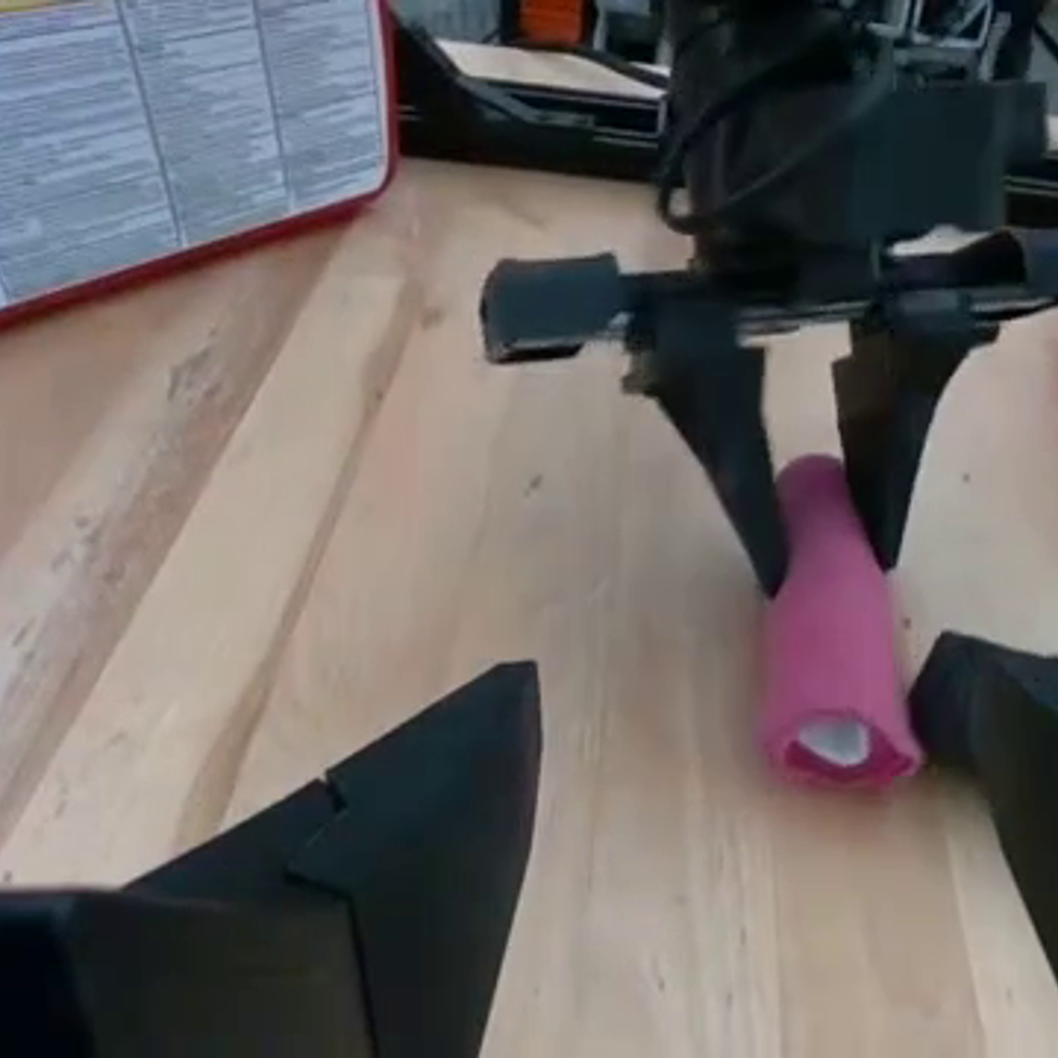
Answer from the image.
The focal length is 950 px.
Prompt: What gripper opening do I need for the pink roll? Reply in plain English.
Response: The width of the pink roll is 0.038 meters.

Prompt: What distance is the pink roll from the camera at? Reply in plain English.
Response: From the lens, the pink roll is about 0.253 meters away.

